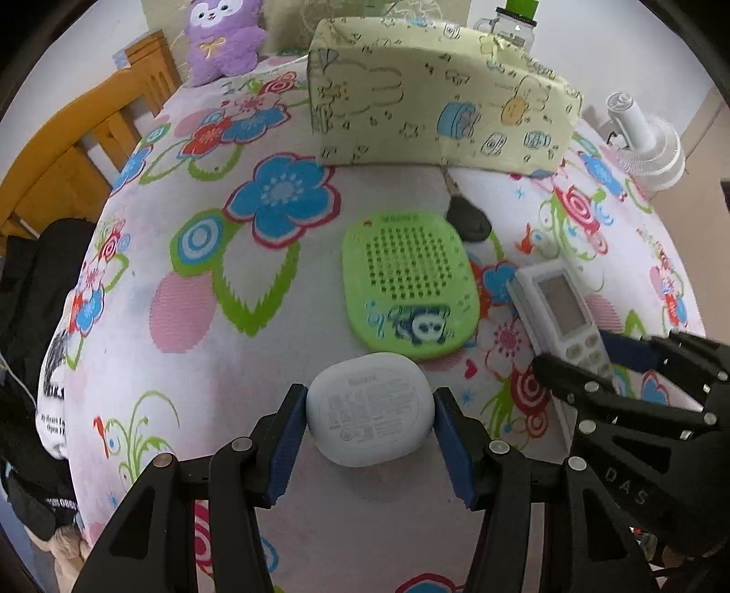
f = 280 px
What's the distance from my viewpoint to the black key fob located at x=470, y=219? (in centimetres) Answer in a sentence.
In this image, the depth of the black key fob located at x=470, y=219 is roughly 17.3 centimeters.
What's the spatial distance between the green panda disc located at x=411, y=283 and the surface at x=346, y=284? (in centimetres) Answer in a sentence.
The vector from the green panda disc located at x=411, y=283 to the surface at x=346, y=284 has a length of 3.5 centimeters.
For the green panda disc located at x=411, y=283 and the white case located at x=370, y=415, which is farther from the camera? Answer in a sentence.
Looking at the green panda disc located at x=411, y=283 and the white case located at x=370, y=415, the one further back is the green panda disc.
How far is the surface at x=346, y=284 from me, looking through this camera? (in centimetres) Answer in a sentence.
The depth of the surface at x=346, y=284 is 14.8 centimeters.
